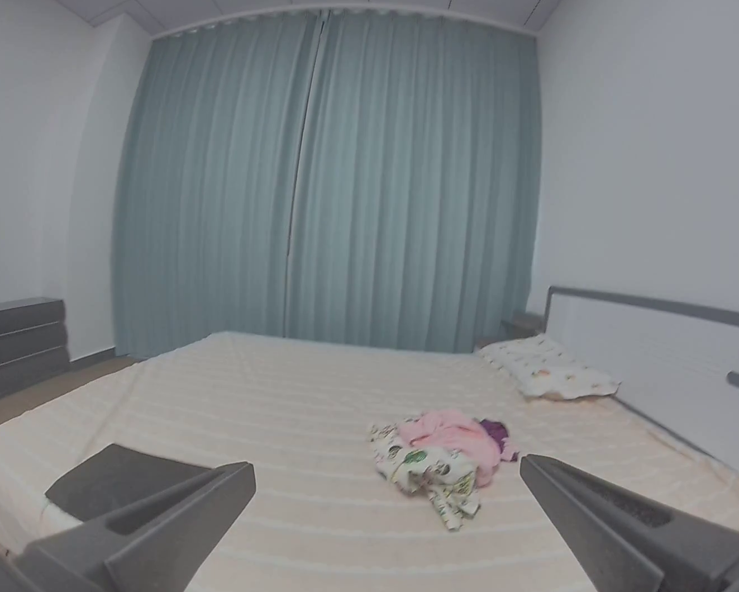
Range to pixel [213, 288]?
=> ~198 centimeters
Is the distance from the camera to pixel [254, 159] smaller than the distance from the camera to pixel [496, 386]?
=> No
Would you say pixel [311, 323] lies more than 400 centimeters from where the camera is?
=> No
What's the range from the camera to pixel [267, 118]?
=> ~185 centimeters
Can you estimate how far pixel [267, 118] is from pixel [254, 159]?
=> ~32 centimeters
